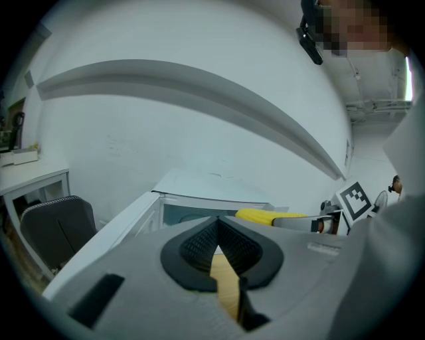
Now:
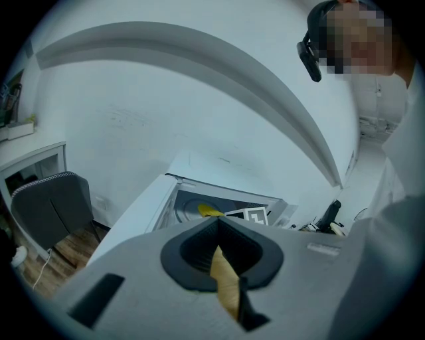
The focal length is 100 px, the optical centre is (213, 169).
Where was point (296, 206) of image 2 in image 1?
[286, 208]
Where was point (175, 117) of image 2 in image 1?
[165, 142]
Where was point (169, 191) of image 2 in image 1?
[152, 203]
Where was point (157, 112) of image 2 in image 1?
[149, 139]
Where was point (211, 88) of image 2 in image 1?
[193, 112]
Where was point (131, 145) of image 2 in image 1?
[128, 171]
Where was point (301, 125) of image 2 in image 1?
[285, 128]
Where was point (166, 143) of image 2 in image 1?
[159, 166]
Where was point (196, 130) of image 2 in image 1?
[185, 151]
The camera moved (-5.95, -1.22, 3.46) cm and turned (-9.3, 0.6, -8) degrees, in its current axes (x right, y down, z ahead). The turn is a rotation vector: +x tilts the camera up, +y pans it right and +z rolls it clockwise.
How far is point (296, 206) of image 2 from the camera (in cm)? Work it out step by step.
In image 1: (286, 208)
Lens distortion: too large to triangulate
Depth by eye: about 30.2 cm
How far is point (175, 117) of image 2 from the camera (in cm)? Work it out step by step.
In image 1: (165, 142)
Lens distortion: too large to triangulate
Depth by eye: about 45.9 cm
